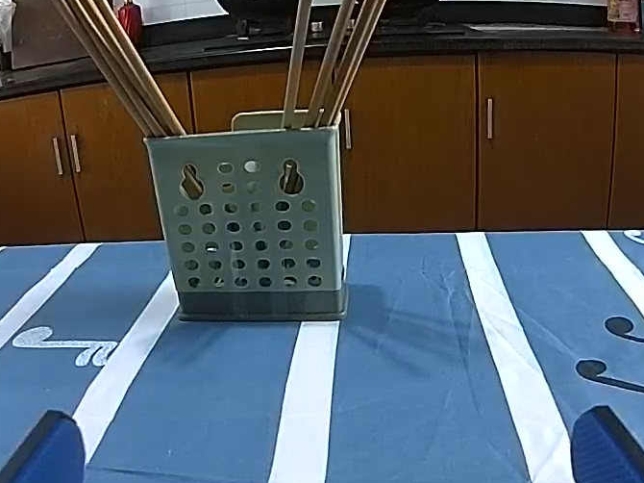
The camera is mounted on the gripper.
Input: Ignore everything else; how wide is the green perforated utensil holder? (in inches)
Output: 5.1 inches, roughly.
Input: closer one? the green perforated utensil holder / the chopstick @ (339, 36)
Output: That would be the chopstick.
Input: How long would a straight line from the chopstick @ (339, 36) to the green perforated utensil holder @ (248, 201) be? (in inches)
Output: The distance is about 5.2 inches.
